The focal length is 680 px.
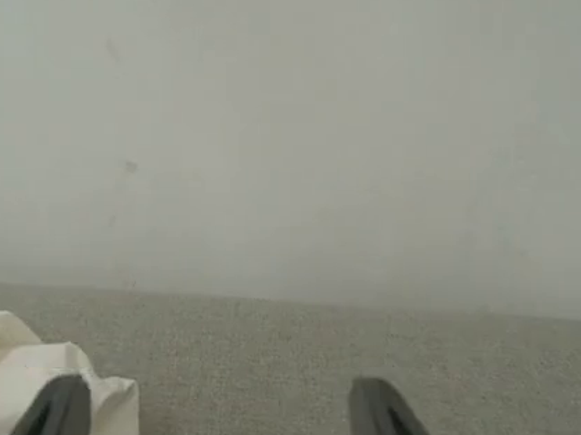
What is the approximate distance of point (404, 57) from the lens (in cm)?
48.7

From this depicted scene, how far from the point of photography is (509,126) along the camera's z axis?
1.662 feet

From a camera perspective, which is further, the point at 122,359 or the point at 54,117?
the point at 54,117

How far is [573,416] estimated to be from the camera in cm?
37.4

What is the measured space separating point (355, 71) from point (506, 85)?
0.10m

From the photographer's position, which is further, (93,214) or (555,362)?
(93,214)

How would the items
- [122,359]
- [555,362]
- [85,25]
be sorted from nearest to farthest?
[122,359] < [555,362] < [85,25]

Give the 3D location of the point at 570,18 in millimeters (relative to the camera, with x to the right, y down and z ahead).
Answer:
(175, -124, 474)

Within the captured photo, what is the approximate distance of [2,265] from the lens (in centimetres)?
56.9

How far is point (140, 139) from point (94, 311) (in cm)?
15.5

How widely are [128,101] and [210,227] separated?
0.380 feet

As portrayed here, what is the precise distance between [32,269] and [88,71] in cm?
18.3

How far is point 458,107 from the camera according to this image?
19.74 inches

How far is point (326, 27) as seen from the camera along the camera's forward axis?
0.48 m

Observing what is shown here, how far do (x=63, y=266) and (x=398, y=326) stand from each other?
29.4 centimetres

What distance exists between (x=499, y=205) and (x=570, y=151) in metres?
0.06

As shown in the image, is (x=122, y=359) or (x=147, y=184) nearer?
(x=122, y=359)

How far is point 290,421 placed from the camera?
0.34m

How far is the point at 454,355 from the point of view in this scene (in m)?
0.41

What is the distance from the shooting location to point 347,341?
41.3 centimetres

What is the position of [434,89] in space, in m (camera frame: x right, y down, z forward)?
(0.096, -0.085, 0.496)

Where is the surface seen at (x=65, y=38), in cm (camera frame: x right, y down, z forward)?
(-15.7, -12.4, 48.4)

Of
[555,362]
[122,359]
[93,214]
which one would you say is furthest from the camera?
[93,214]
